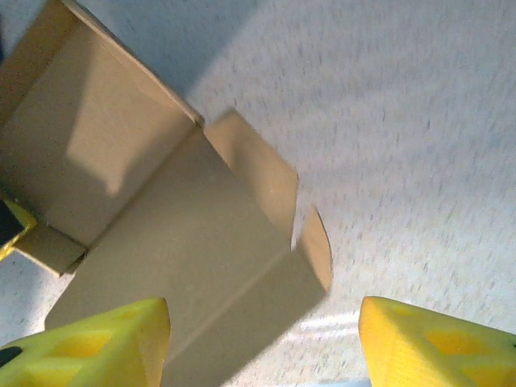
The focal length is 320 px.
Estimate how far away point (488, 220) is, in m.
0.310
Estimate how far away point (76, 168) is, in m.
0.323
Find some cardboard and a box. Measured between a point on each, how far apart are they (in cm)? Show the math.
Cardboard: pixel (90, 122), depth ≈ 31.2 cm
Box: pixel (126, 181), depth ≈ 33.3 cm
Offset across the image ≈ 6.3 cm
Depth offset = 33.3 − 31.2 = 2.1 cm
Total distance = √(offset across the image² + depth offset²) = √(6.3² + 2.1²) = 6.6 cm
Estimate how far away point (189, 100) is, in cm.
36.0
